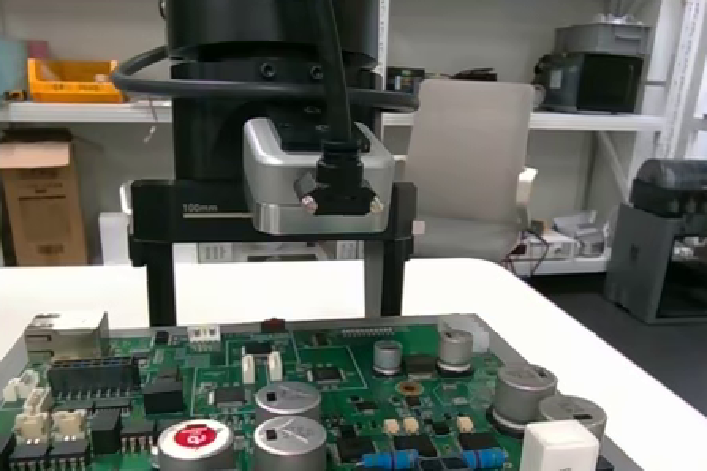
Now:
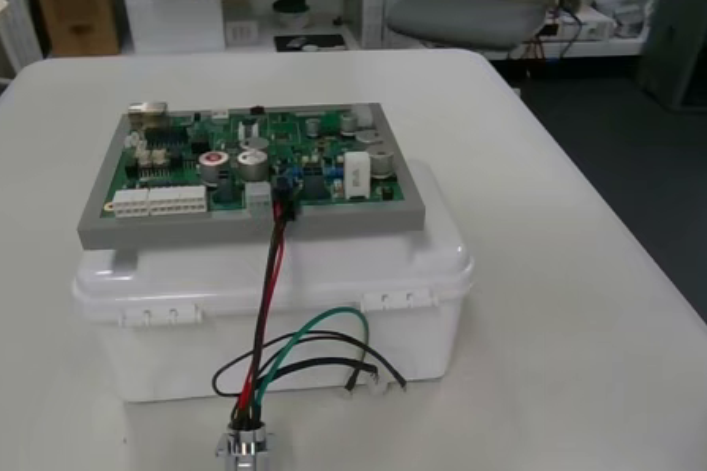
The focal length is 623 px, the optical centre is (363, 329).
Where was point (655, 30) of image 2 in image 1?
[617, 250]
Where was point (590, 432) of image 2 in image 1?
out of view
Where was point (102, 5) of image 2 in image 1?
[75, 226]
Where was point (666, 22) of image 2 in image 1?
[627, 242]
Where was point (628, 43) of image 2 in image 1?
[593, 261]
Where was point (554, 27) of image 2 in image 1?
[522, 247]
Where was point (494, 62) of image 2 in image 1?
hidden
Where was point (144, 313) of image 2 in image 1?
out of view
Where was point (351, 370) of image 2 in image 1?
out of view
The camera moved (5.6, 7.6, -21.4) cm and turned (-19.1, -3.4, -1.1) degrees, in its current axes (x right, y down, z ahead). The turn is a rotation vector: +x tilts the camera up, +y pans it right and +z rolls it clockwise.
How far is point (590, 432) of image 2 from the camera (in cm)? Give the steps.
Same point in image 1: out of view, so can't triangulate
Depth ≈ 42.6 cm
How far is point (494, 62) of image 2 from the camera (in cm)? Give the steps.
Same point in image 1: hidden, so can't triangulate
Depth ≈ 285.7 cm
